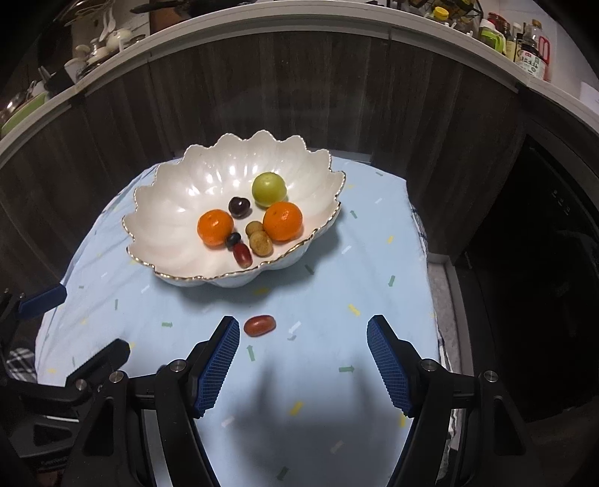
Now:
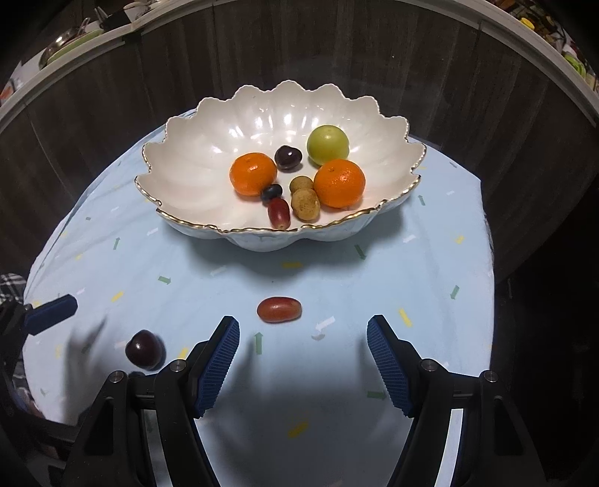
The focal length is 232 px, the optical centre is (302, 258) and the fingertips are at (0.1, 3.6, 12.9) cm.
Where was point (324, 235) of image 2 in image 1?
[278, 265]
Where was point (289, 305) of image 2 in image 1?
[266, 320]
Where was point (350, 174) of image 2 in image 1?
[288, 213]
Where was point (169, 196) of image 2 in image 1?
[155, 258]
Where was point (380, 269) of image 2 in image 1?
[328, 278]
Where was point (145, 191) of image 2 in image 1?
[138, 259]
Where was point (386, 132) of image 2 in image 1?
[313, 166]
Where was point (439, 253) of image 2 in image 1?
[373, 254]
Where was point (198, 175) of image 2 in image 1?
[172, 235]
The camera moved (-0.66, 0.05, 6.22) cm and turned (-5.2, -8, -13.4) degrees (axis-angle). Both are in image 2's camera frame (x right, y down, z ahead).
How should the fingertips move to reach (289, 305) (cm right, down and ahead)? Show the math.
Match in image 1: (266, 320)
Lens distortion: too large to triangulate
Depth by eye ≈ 15.6 cm
Right of the camera = (x - centre x) · depth / focal length = (289 - 302) · 15.6 / 232 = -0.9 cm
Down from the camera = (y - centre y) · depth / focal length = (305 - 258) · 15.6 / 232 = 3.2 cm
Offset = (right, down, depth) - fingertips = (-0.9, 3.2, 15.6) - (0.1, 3.6, 12.9) = (-1.0, -0.4, 2.7) cm
Is that point where the fingertips would close? no
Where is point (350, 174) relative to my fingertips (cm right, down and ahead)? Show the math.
Match in image 1: (288, 213)
Lens distortion: too large to triangulate
Depth by eye ≈ 18.4 cm
Right of the camera ≈ 4.0 cm
Down from the camera ≈ -7.0 cm
Offset = (right, down, depth) - fingertips = (4.0, -7.0, 18.4) - (0.1, 3.6, 12.9) = (3.9, -10.6, 5.5) cm
Is that point where the fingertips would close? no
